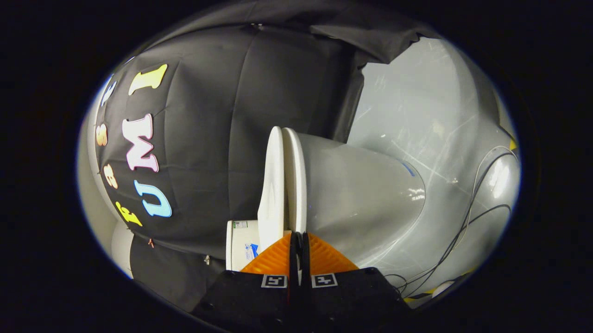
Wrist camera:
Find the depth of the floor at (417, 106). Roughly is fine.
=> 33 cm
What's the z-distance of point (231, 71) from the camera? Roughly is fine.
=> 45 cm
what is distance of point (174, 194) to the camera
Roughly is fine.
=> 66 cm
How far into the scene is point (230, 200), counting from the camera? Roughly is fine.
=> 78 cm
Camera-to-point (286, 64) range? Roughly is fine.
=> 50 cm
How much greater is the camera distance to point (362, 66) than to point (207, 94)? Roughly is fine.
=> 8 cm
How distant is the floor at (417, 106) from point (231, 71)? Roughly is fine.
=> 72 cm
